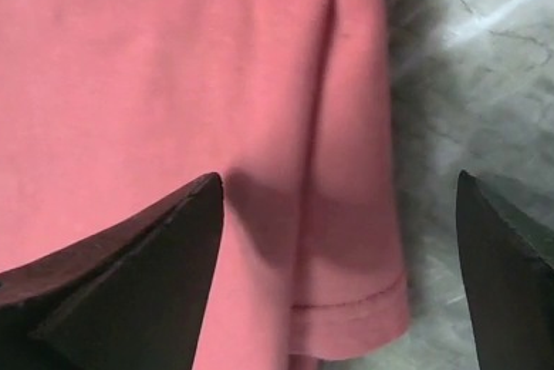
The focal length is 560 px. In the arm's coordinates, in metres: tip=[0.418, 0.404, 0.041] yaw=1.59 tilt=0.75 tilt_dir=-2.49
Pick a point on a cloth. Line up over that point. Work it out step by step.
Cloth: pixel (138, 0)
Going straight down, the gripper lands at: (336, 187)
Error right in the image ≈ -0.058 m
Error up in the image ≈ 0.047 m
Image right, in the arm's axes = (cos(yaw), sin(yaw)) = (cos(1.59), sin(1.59)) = (-0.019, 1.000)
Image up, in the arm's axes = (-sin(yaw), cos(yaw)) = (-1.000, -0.019)
Move = error right × image right + error up × image up = -0.058 × (-0.019, 1.000) + 0.047 × (-1.000, -0.019) = (-0.046, -0.059) m
Target = tip + move = (0.418, 0.404) + (-0.046, -0.059) = (0.372, 0.345) m
Length of the move = √((-0.046)² + (-0.059)²) = 0.075 m
Already lined up (within 0.02 m)? 0.075 ≥ 0.02, so no
